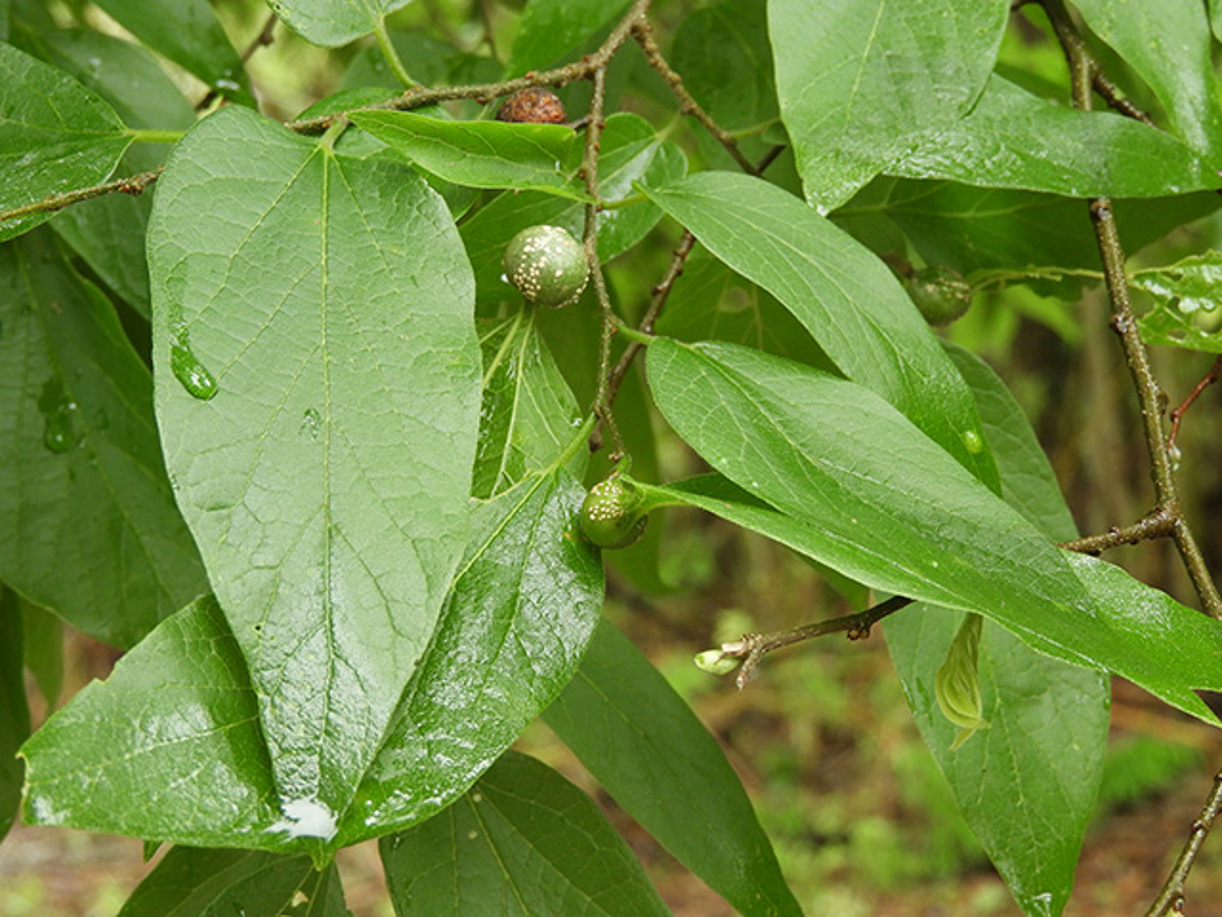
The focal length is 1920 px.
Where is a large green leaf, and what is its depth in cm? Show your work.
Position in the image: (316, 423)
Edge pixels: (287, 130), (333, 824)
Apparent span = √((333 − 287)² + (824 − 130)²) = 696 px
Actual span ≈ 7.1 cm
Depth = focal length × actual span ÷ apparent span = 1920 × 7.1 ÷ 696 = 19.6 cm
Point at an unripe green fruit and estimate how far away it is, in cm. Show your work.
Position in the image: (547, 266)
Edge pixels: (510, 239), (583, 289)
Apparent span = √((583 − 510)² + (289 − 239)²) = 88 px
Actual span ≈ 1.0 cm
Depth = focal length × actual span ÷ apparent span = 1920 × 1.0 ÷ 88 = 21.8 cm
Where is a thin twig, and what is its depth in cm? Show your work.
Position in the image: (686, 96)
Edge pixels: (632, 29), (753, 174)
Apparent span = √((753 − 632)² + (174 − 29)²) = 189 px
Actual span ≈ 2.5 cm
Depth = focal length × actual span ÷ apparent span = 1920 × 2.5 ÷ 189 = 25.4 cm
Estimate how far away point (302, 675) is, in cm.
18.7
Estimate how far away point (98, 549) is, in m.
0.269
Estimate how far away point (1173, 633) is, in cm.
20.9
